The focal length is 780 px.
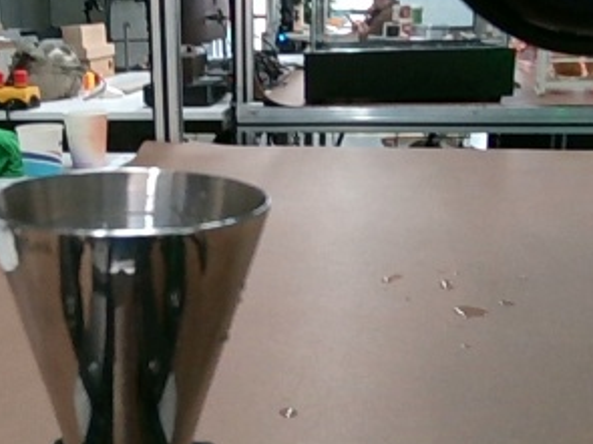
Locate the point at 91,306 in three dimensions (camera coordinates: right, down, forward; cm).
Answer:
(-3.0, 1.2, 11.1)

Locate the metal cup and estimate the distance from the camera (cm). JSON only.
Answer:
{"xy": [125, 300], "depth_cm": 11.1}

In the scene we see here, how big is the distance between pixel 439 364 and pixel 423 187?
51.9 cm

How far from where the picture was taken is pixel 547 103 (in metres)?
1.854

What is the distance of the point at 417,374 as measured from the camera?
1.644 ft

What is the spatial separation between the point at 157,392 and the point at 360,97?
1822 mm

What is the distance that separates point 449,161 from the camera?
1.175 metres

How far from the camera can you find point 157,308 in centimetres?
11.3

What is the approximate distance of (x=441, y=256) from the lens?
74.0 centimetres

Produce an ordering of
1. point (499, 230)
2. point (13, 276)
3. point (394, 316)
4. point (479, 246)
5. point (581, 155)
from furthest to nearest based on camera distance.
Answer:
point (581, 155) > point (499, 230) > point (479, 246) > point (394, 316) > point (13, 276)

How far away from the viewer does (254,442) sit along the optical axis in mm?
416

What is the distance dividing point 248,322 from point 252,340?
0.100 ft

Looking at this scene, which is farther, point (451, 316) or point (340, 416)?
point (451, 316)

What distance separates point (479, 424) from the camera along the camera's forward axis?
1.452 ft

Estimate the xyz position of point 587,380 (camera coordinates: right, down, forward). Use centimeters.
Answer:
(17.4, 9.6, 49.9)

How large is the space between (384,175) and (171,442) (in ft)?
3.178

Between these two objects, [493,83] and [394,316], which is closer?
[394,316]

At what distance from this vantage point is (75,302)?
11.1 cm
